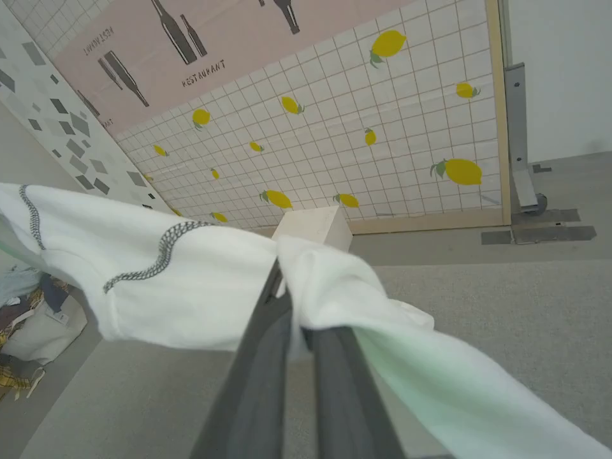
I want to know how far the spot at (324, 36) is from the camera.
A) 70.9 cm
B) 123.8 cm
A

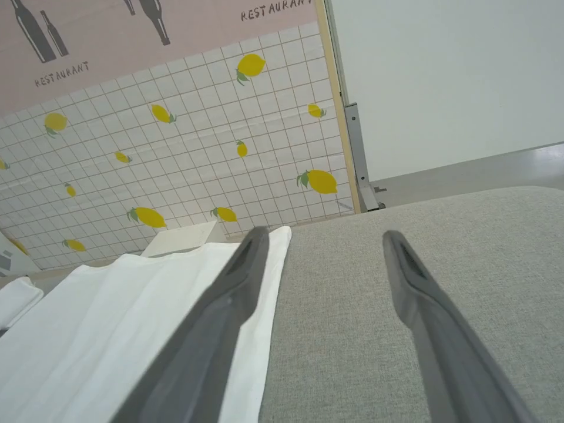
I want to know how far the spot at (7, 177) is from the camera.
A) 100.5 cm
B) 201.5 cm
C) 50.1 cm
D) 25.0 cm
A

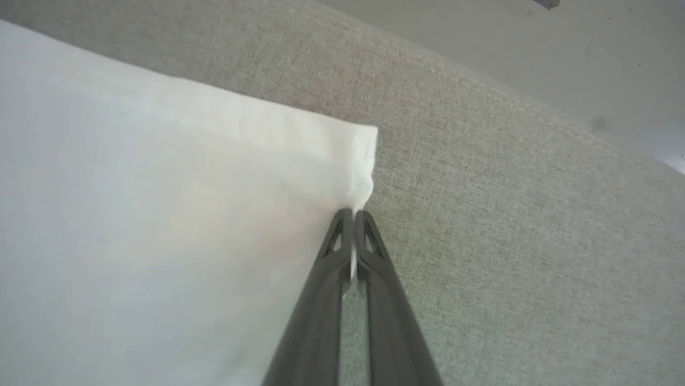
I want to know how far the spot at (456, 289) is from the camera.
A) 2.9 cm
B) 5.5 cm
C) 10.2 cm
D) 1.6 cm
C

